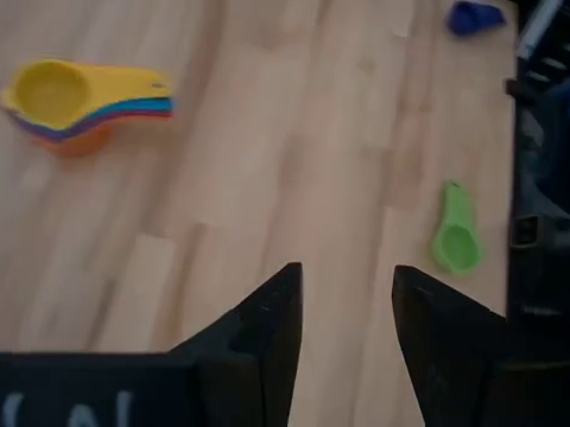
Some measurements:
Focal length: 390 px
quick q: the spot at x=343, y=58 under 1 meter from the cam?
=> yes
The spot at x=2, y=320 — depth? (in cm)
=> Its depth is about 37 centimeters.
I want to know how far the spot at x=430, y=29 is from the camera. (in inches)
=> That's 23 inches.
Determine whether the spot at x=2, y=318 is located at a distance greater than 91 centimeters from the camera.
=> no
